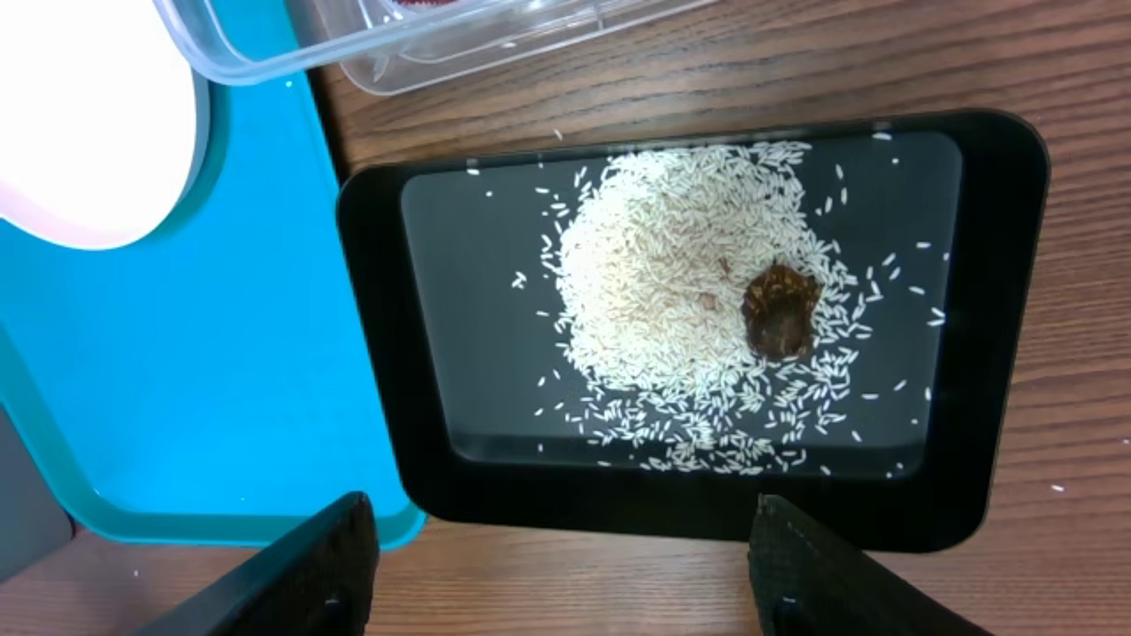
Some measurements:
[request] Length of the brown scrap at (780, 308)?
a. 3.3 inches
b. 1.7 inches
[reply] b
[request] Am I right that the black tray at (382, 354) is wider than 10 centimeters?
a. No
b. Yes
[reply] b
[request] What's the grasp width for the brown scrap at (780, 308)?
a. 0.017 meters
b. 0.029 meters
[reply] b
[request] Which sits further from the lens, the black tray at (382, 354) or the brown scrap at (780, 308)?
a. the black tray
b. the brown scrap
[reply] a
